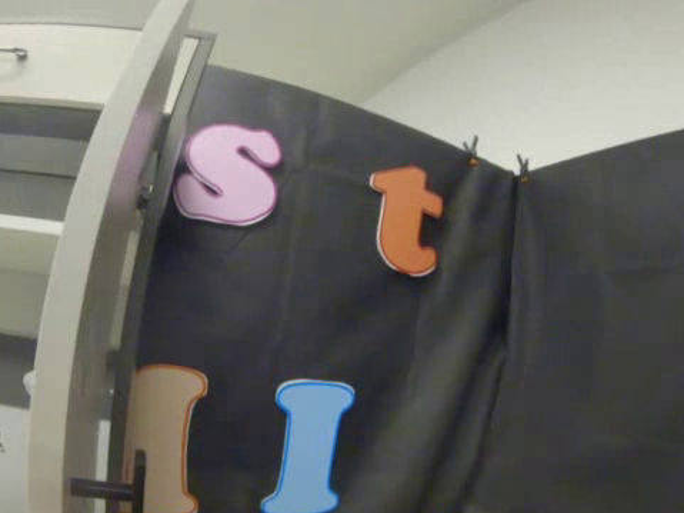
Prompt: Report the depth value at the surface at (417, 157). Give it in centimeters. Reply in plain English.
Response: Around 92.1 centimetres.

Prompt: what is distance between the surface at (594, 363) and the surface at (242, 153)
Give it in centimeters. Reply in plain English.
Response: Approximately 72.6 centimetres.

Prompt: Please report the distance between the lens and the surface at (584, 273). Give it in centimeters. Reply in plain English.
Response: Estimated at 74.9 centimetres.

Prompt: Estimate how far from the lens the surface at (26, 242) is. Give it in centimeters. Reply in plain English.
Response: Roughly 38.1 centimetres.

Prompt: Check if the surface at (399, 6) is closer to camera than the surface at (594, 363).
Response: no

Prompt: Guess how far the surface at (474, 43) is from the lens. Give it in centimeters. Reply in plain English.
Response: Close to 136.3 centimetres.

Prompt: Estimate how far the surface at (417, 157) lies from the surface at (584, 273) in the physical scene. Give it in centimeters. Reply in plain English.
Response: ~41.6 centimetres

